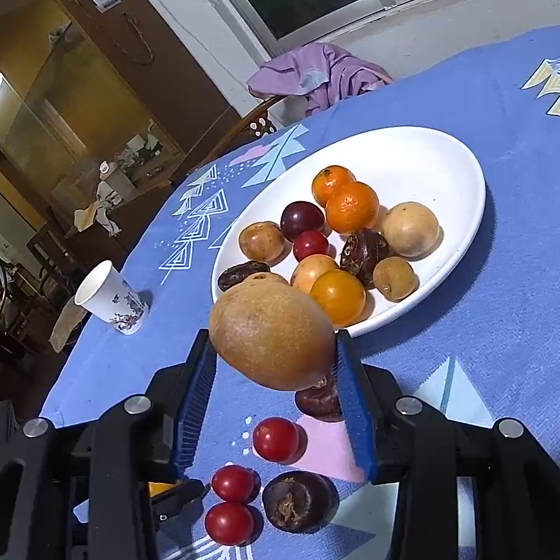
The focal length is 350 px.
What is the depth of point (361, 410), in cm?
8.0
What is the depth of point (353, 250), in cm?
24.8
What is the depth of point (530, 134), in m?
0.257
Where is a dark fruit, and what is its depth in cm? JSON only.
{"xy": [300, 501], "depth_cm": 15.5}
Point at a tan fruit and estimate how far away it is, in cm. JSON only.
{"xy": [267, 328], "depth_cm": 10.3}
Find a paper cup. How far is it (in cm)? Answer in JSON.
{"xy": [106, 294], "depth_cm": 39.4}
